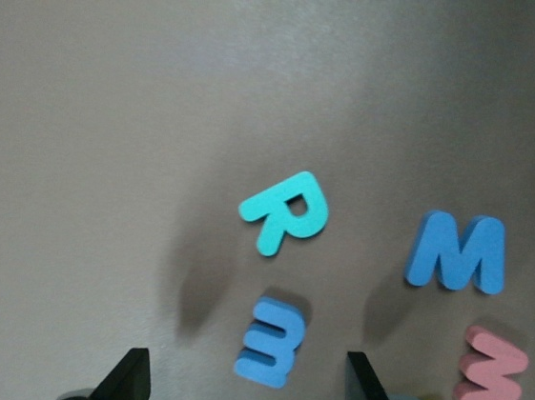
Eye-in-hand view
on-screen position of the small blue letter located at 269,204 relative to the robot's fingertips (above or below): Above.
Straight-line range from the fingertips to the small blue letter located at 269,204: 76 millimetres.
